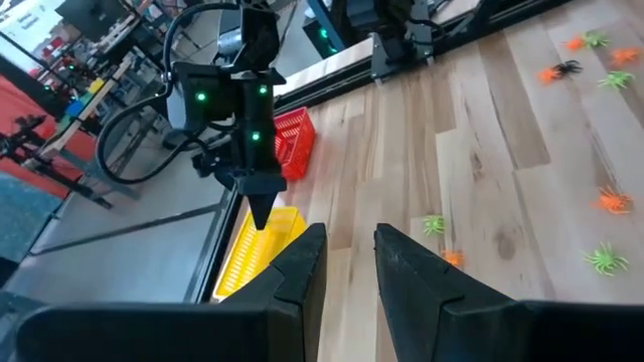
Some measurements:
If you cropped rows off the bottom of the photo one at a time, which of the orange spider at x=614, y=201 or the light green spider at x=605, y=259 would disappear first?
the light green spider

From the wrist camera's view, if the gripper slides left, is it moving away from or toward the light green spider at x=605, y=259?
away from

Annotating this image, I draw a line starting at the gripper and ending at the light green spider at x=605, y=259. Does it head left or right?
right

